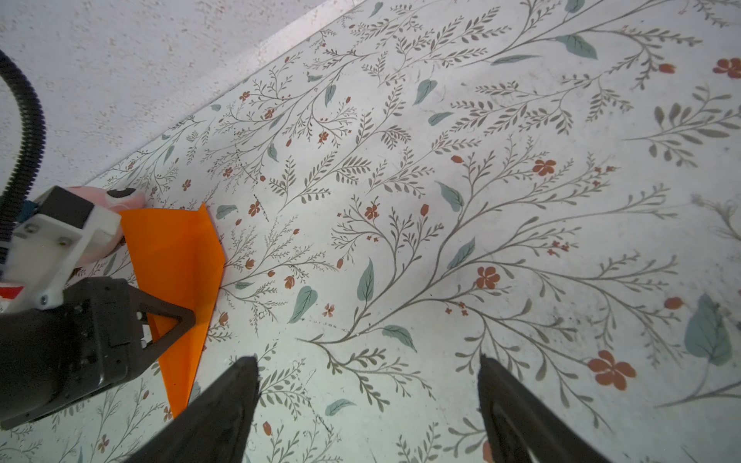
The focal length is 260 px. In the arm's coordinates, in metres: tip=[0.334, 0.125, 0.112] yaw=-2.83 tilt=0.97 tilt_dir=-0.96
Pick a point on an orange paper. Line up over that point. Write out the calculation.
Orange paper: pixel (176, 251)
Where the gripper would land: (423, 364)
Gap right in the image ≈ -0.246 m
Gap up in the image ≈ 0.100 m
Image right, in the arm's axes = (cos(yaw), sin(yaw)) = (cos(-2.83), sin(-2.83)) = (-0.952, -0.307)
Image up, in the arm's axes = (-sin(yaw), cos(yaw)) = (0.307, -0.952)
Move = gap right × image right + gap up × image up = -0.246 × (-0.952, -0.307) + 0.100 × (0.307, -0.952) = (0.265, -0.020) m
New position = tip + move = (0.334, 0.125) + (0.265, -0.020) = (0.599, 0.105) m
Distance to move = √(0.265² + (-0.020)²) = 0.266 m
Lined up already (within 0.02 m)? 0.266 ≥ 0.02, so no
